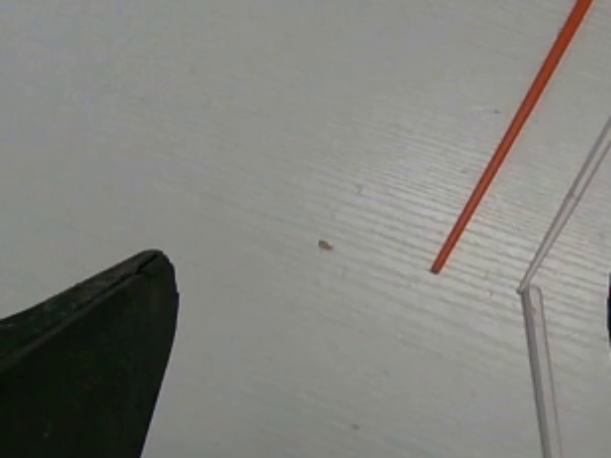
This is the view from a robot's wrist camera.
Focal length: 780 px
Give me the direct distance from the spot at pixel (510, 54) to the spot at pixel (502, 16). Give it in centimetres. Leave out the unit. 2.0
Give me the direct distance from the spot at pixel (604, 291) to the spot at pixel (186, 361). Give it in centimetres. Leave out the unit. 18.6
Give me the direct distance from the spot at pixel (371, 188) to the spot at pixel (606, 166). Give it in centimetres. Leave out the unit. 11.0
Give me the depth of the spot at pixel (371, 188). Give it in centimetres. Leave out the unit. 35.8
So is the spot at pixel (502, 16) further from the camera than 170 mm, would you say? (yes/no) Yes
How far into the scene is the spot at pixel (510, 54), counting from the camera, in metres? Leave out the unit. 0.363
